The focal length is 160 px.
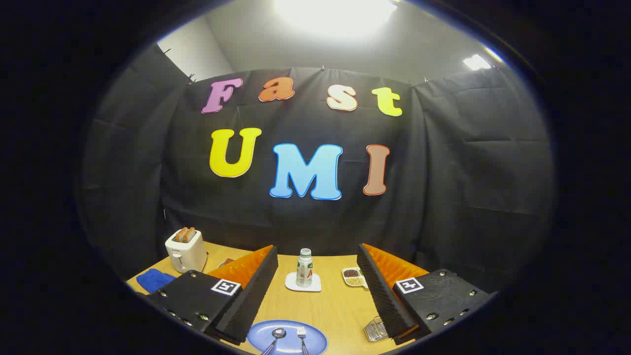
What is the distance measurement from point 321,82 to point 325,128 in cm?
33.0

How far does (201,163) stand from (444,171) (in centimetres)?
128.0

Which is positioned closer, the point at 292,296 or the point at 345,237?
the point at 292,296

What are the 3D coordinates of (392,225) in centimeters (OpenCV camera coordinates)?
(39.9, 25.9, 78.8)

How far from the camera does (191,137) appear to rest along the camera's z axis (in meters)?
0.66

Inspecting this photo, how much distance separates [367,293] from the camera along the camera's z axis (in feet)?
1.42

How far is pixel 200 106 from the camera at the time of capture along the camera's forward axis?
2.113 ft

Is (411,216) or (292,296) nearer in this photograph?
(292,296)

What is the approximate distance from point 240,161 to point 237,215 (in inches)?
11.64

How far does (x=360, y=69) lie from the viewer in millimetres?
726

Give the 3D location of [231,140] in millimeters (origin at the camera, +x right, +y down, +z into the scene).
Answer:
(-426, -243, 687)

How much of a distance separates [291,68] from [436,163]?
3.357 feet

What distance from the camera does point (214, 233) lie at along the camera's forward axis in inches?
27.43

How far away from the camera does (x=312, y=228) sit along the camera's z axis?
746 millimetres

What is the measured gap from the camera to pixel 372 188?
0.77m

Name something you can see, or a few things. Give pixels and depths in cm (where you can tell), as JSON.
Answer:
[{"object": "white toaster", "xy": [186, 250]}, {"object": "wire cutlery holder", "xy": [374, 329]}, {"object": "spoon", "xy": [277, 336]}, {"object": "wooden table", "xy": [325, 308]}, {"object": "blue cloth", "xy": [154, 280]}, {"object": "white coaster", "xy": [291, 283], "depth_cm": 47.8}]

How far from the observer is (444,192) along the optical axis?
67.3 centimetres
